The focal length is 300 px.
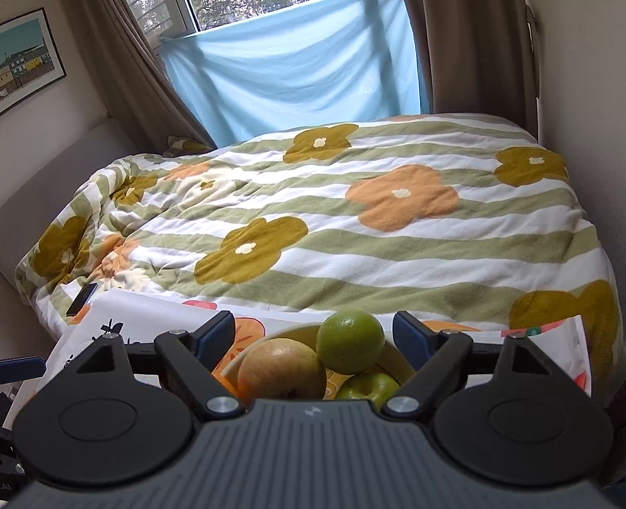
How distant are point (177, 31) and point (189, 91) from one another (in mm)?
378

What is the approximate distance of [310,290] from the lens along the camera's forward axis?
0.596m

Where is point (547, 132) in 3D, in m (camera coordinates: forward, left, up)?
(0.877, -0.930, 0.470)

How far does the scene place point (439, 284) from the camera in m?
0.525

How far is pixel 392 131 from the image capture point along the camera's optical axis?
0.978 meters

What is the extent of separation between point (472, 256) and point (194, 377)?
58.7 cm

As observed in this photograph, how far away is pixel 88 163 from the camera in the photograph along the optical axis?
4.035ft

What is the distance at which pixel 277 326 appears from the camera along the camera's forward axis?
338 mm

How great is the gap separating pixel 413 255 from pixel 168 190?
99.0 centimetres

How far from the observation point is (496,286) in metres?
0.471

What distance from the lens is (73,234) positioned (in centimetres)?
89.8

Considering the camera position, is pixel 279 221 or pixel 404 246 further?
pixel 279 221

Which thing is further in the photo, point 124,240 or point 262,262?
point 124,240

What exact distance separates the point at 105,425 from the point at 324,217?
0.727 metres

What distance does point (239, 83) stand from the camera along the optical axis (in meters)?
1.389

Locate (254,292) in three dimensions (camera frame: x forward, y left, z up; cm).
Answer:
(62.5, 12.0, -7.9)

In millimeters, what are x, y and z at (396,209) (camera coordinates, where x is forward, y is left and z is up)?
(710, -199, 106)

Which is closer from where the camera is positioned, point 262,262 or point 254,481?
point 254,481

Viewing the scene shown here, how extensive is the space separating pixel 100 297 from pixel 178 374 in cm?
54.4

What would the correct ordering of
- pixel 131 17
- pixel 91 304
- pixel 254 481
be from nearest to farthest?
pixel 254 481 < pixel 91 304 < pixel 131 17

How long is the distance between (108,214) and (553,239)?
4.718ft

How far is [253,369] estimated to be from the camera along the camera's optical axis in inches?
8.63

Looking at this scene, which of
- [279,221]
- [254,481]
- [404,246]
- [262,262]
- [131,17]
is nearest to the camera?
[254,481]
